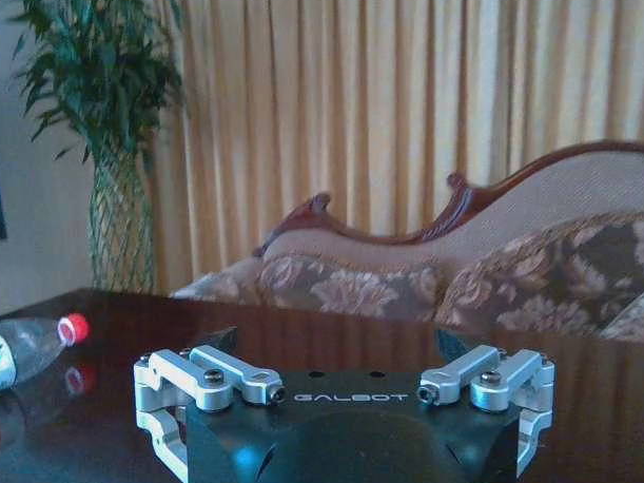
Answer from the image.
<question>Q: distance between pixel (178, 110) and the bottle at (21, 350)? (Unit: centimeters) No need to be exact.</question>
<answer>It's about 238 cm.</answer>
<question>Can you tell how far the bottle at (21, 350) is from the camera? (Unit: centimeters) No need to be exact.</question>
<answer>Around 41 cm.</answer>
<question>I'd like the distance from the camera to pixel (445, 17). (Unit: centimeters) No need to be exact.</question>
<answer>Estimated at 199 cm.</answer>
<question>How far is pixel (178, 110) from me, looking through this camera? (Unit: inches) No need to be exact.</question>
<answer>About 100 in from the camera.</answer>
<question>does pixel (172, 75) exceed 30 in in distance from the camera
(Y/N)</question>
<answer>Y</answer>
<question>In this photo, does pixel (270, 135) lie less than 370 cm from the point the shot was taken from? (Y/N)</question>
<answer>Y</answer>
